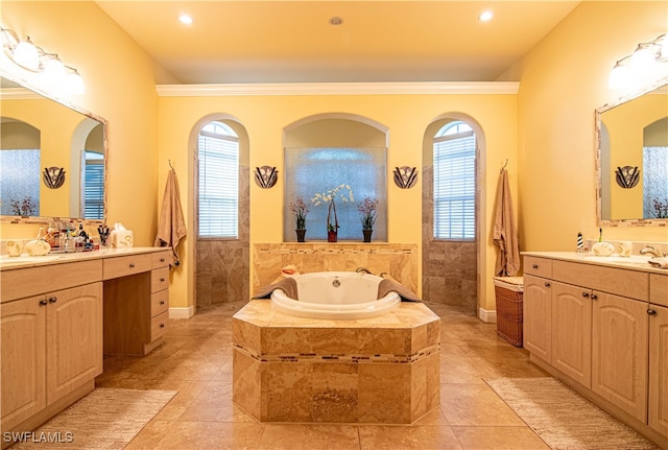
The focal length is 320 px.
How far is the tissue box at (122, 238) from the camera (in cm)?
268.8
